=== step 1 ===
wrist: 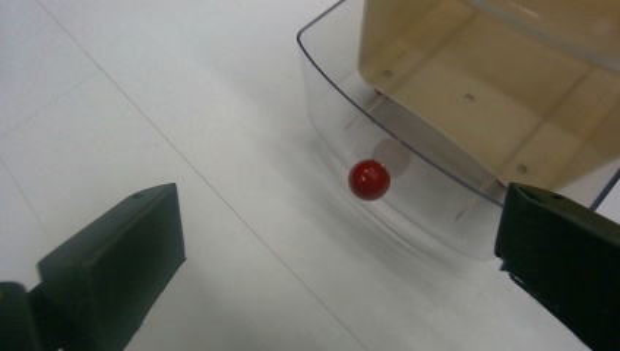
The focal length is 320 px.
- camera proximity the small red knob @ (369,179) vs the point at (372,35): small red knob @ (369,179)
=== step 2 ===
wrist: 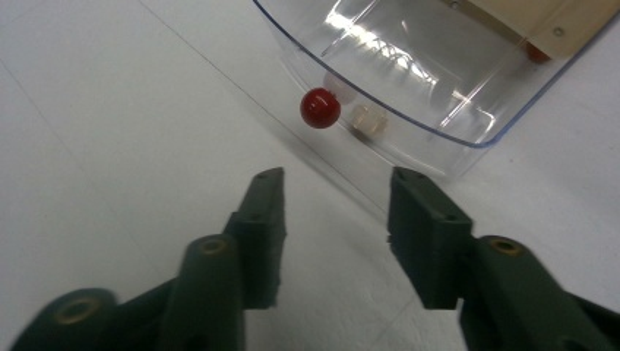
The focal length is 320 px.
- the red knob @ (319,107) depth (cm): 13.1
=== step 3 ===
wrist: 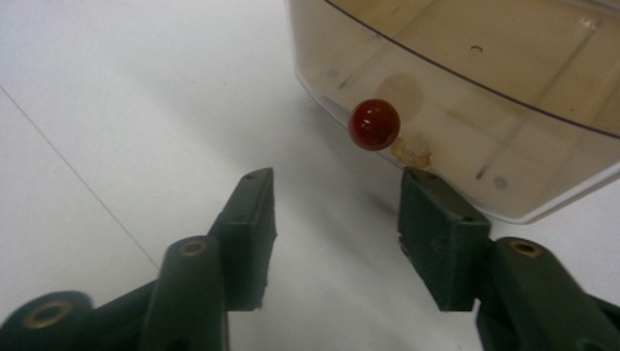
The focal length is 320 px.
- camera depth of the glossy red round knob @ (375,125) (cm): 10.4
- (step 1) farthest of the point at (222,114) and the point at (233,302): point at (222,114)
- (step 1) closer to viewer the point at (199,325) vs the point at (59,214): point at (199,325)
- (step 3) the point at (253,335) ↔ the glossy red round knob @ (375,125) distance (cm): 9.7
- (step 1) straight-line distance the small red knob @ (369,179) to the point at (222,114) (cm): 13.1
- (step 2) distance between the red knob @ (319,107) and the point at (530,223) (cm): 10.5
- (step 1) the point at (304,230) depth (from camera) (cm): 18.2
